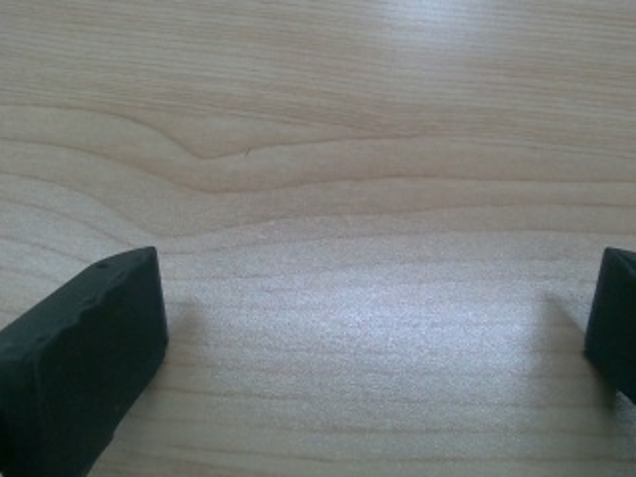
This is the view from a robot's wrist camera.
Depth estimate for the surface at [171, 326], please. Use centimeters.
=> The surface at [171, 326] has a depth from the camera of 10.0 centimetres.
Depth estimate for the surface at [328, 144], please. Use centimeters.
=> The surface at [328, 144] has a depth from the camera of 12.1 centimetres.
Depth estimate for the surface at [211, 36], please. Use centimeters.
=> The surface at [211, 36] has a depth from the camera of 14.2 centimetres.
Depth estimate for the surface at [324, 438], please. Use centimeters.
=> The surface at [324, 438] has a depth from the camera of 8.8 centimetres.
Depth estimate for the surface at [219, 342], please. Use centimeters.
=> The surface at [219, 342] has a depth from the camera of 9.8 centimetres.
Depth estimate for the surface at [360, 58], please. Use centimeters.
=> The surface at [360, 58] has a depth from the camera of 13.5 centimetres.
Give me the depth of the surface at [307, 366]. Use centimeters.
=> Along the camera's viewing axis, the surface at [307, 366] is 9.5 centimetres out.
